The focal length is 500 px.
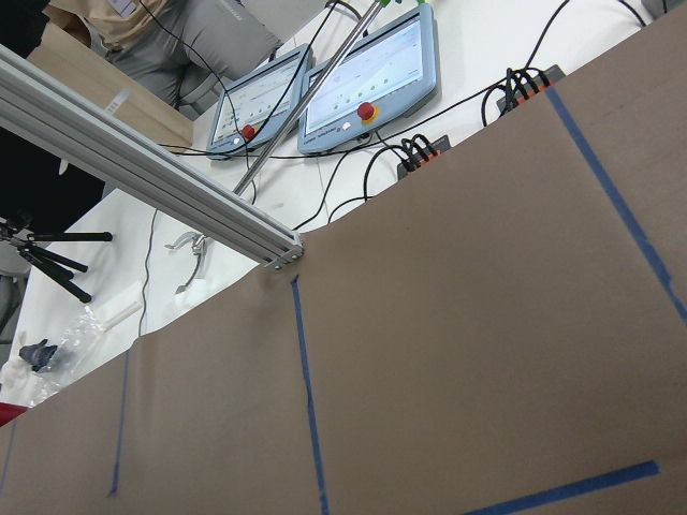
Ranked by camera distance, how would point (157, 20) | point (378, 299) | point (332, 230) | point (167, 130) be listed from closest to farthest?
point (378, 299) < point (332, 230) < point (167, 130) < point (157, 20)

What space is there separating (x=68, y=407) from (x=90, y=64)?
759mm

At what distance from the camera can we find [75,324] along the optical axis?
125.1 centimetres

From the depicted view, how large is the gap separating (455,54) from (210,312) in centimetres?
59.4

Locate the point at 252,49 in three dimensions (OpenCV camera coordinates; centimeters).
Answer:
(-25.5, -57.1, 137.4)

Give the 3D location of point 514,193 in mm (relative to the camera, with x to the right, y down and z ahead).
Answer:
(188, -69, 550)

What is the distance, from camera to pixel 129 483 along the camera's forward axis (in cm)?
76.0

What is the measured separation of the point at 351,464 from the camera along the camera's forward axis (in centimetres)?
54.2

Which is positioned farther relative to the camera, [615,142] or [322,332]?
[322,332]

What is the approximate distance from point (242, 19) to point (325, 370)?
1144 millimetres

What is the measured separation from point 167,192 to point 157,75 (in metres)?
1.143

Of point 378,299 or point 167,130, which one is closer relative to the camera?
point 378,299

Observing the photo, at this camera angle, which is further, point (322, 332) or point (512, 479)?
point (322, 332)

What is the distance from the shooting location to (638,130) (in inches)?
19.42

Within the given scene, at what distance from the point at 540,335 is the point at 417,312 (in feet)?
0.460

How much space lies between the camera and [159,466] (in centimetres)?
73.3

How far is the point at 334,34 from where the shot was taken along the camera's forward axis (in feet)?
3.622

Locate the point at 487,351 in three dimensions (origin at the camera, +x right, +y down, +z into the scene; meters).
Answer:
(0.144, 0.096, 0.499)

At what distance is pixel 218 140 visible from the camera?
1.177 metres

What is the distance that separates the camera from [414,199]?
63.5 centimetres

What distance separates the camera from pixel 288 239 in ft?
2.253

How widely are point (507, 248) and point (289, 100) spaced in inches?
26.82

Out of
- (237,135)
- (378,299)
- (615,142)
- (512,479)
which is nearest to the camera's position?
(512,479)
